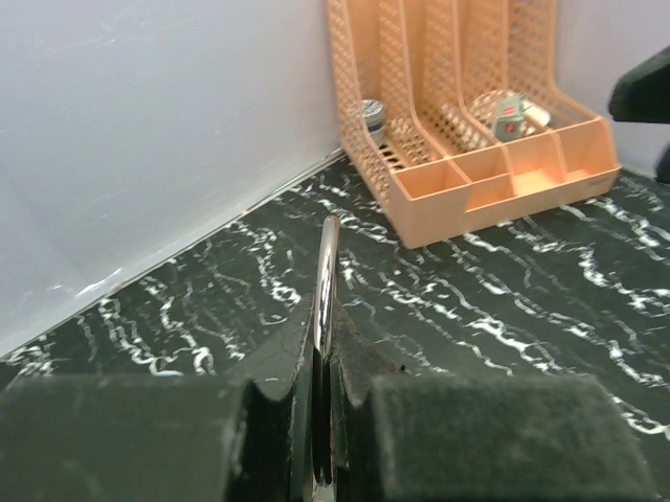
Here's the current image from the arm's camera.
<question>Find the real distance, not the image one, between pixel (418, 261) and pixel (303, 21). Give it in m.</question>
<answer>0.394</answer>
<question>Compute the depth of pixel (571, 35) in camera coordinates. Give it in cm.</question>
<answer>64.0</answer>
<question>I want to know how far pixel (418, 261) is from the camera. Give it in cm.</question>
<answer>55.0</answer>
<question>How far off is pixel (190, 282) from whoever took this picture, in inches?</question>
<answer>22.4</answer>
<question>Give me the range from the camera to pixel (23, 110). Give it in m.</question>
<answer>0.437</answer>
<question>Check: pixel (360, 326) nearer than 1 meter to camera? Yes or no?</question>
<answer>yes</answer>
